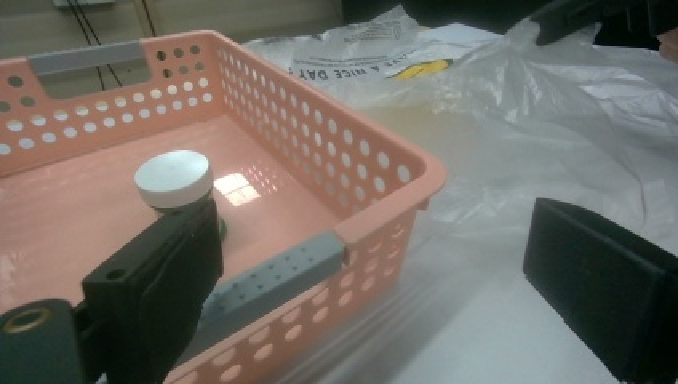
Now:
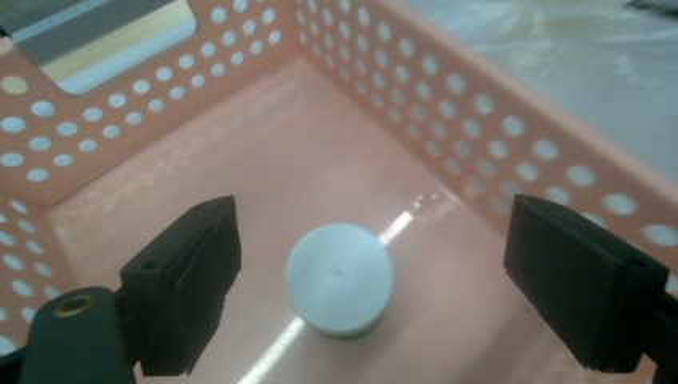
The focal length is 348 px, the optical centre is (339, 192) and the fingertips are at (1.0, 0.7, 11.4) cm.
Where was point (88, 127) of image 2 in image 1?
[54, 124]
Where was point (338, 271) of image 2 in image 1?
[172, 167]
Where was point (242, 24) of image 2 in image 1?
[183, 83]
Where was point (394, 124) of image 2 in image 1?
[276, 149]
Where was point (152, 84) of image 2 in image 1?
[110, 106]
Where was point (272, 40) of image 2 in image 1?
[205, 99]
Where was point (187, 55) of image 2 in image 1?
[140, 93]
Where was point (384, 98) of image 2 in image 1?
[271, 131]
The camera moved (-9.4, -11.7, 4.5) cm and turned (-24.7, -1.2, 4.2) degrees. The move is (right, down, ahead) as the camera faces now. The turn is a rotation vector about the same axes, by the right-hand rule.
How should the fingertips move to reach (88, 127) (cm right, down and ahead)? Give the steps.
Same point in image 1: (54, 124)
Lens distortion: small
With the camera's turn undone = (54, 124) rotated by (24.7, 1.2, -4.2) degrees = (3, -28)
Shift in y = -28 - 127 = -155 px
Pixels from centre = -28 - 192 = -220 px
Depth = (focal length · move down - pixels from centre · move ahead) / shift = (348 · (-11.7) - (-220) · 4.5) / (-155) = (-4071.6 - (-990)) / (-155) = -3081.6 / (-155) = 19.9 cm
Right of the camera ≈ -14.5 cm
Down from the camera ≈ -3.8 cm
Offset = (right, down, depth) - fingertips = (-14.5, -3.8, 19.9) - (1.0, 0.7, 11.4) = (-15.5, -4.5, 8.5) cm
Between the fingers? no
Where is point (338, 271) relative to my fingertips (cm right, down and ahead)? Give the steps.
Same point in image 1: (172, 167)
Lens distortion: small
With the camera's turn undone = (172, 167) rotated by (24.7, 1.2, -4.2) degrees = (153, 17)
Shift in y = 17 - 271 = -254 px
Pixels from centre = 17 - 192 = -175 px
Depth = (focal length · move down - pixels from centre · move ahead) / shift = (348 · (-11.7) - (-175) · 4.5) / (-254) = (-4071.6 - (-787.5)) / (-254) = -3284.1 / (-254) = 12.9 cm
Right of the camera = (x - centre x) · depth / focal length = (338 - 339) · 12.9 / 348 = 0.0 cm
Down from the camera = (y - centre y) · depth / focal length = (271 - 192) · 12.9 / 348 = 2.9 cm
Offset = (right, down, depth) - fingertips = (0.0, 2.9, 12.9) - (1.0, 0.7, 11.4) = (-1.0, 2.2, 1.5) cm
Between the fingers? no
